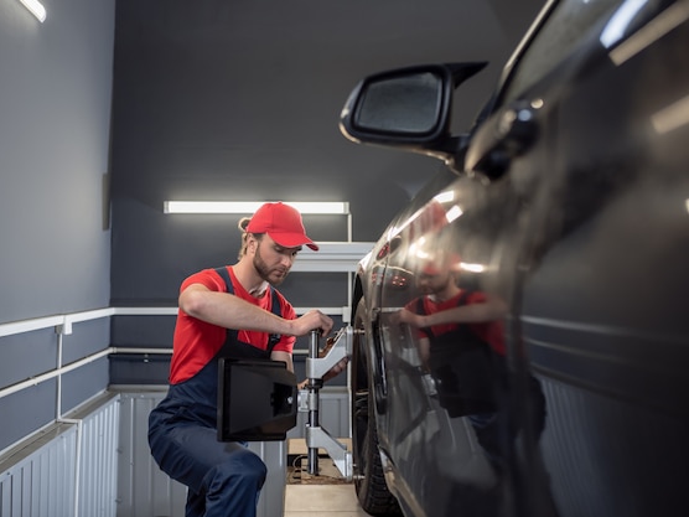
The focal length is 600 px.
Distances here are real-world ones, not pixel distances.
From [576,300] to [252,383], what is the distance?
1.68 m

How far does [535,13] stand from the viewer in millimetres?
4898

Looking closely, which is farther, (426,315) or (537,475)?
(426,315)

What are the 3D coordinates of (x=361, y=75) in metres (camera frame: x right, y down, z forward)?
(0.13, -1.40, 4.62)

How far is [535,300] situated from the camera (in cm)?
63

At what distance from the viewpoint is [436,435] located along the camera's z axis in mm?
1031

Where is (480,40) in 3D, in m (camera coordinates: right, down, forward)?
(1.06, -1.71, 4.73)

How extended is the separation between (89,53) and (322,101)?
164 centimetres

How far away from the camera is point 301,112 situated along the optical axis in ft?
15.0

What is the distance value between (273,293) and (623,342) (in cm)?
235

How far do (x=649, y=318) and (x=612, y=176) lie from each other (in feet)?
0.43

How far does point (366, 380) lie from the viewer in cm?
219

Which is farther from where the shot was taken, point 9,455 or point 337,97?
point 337,97

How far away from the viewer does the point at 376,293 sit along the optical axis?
170cm

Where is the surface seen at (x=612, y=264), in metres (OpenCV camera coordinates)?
(0.23, 0.01, 0.52)

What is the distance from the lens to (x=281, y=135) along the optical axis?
4569mm

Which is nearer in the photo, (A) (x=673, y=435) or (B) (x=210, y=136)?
(A) (x=673, y=435)

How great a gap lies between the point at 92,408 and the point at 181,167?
1.82m

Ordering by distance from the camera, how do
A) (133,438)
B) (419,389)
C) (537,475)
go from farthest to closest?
(133,438) → (419,389) → (537,475)

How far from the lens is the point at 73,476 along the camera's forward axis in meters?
3.34

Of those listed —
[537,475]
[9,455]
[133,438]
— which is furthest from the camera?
[133,438]

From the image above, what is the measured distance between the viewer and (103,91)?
430cm

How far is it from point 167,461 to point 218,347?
1.57 feet
